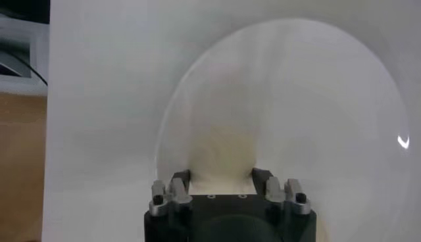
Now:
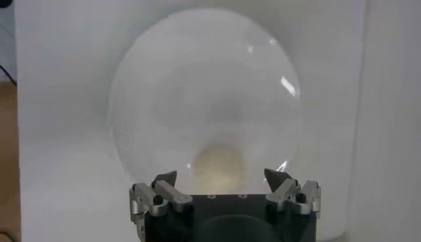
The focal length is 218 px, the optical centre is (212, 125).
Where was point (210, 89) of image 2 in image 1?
[285, 123]
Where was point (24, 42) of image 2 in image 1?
[57, 65]
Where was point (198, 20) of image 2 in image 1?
[277, 32]
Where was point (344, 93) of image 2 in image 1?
out of view
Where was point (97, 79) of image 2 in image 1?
[142, 111]
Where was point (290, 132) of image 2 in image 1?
[389, 181]
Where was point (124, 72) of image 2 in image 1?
[177, 103]
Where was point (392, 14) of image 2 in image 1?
out of view
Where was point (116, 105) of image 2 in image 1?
[165, 147]
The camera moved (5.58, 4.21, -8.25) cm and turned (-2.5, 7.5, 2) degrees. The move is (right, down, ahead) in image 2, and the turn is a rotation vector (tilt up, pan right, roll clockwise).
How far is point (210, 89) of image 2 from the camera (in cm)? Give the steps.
In image 1: (285, 123)
Lens distortion: small
Without the rotation = (285, 123) rotated by (2.5, -7.5, -2) degrees = (254, 112)
Disparity in x = 254 - 210 = 44 px
Pixels from centre = 254 - 212 = 42 px
Depth = (focal length * move right - pixels from centre * move ahead) / disparity = (218 * 5.58 - 42 * (-8.25)) / 44 = (1216.44 - (-346.5)) / 44 = 1562.94 / 44 = 35.5 cm
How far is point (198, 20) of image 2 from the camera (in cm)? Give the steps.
In image 1: (277, 32)
Lens distortion: small
Without the rotation = (277, 32) rotated by (2.5, -7.5, -2) degrees = (245, 22)
Disparity in x = 245 - 198 = 47 px
Pixels from centre = 245 - 212 = 33 px
Depth = (focal length * move right - pixels from centre * move ahead) / disparity = (218 * 5.58 - 33 * (-8.25)) / 47 = (1216.44 - (-272.25)) / 47 = 1488.69 / 47 = 31.7 cm
